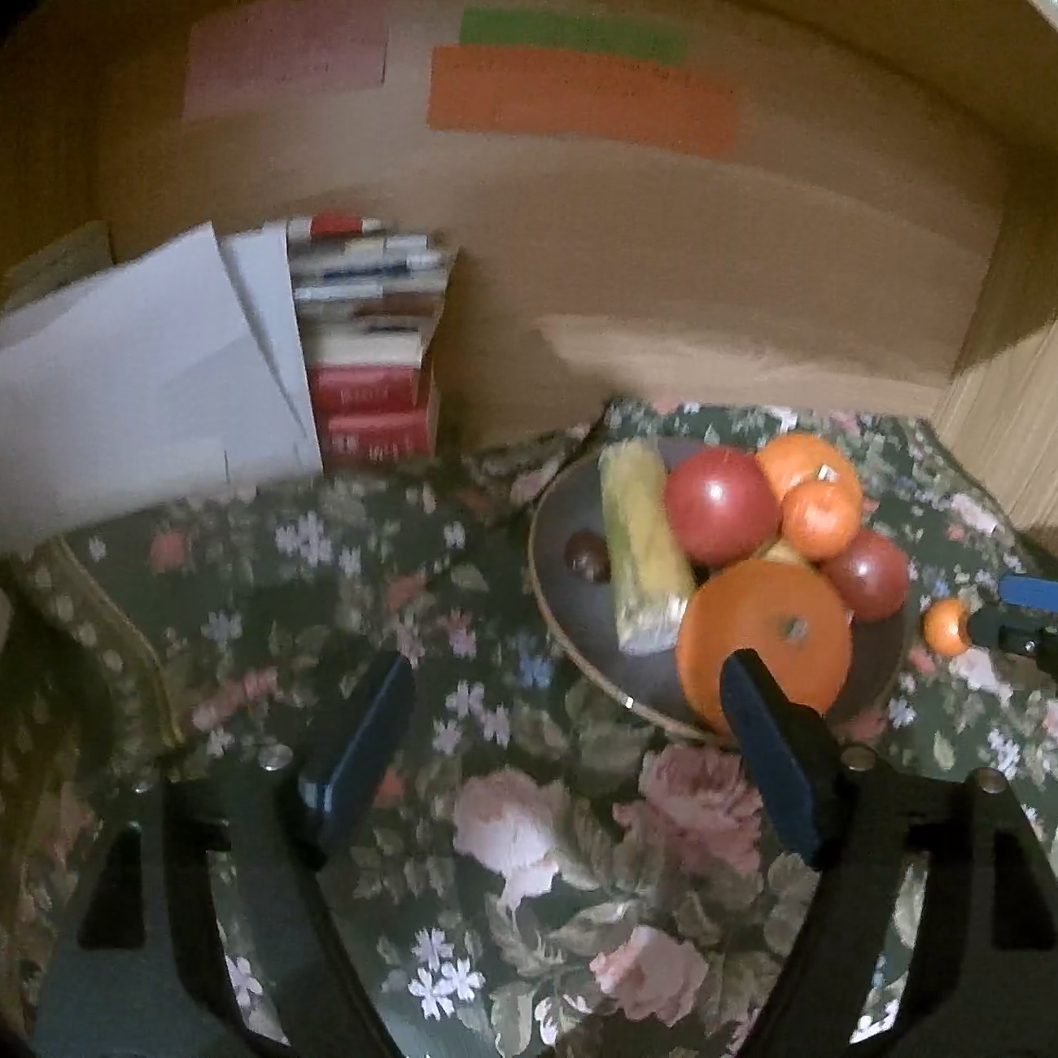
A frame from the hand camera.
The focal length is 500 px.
If the wrist rolled 180 degrees so the camera is upside down, would the mandarin at column 945, row 625 show up to the right or left of the corn cob? -> left
Tallying items from right to left across the image, does the mandarin at column 945, row 625 get tallied before the corn cob? -> yes
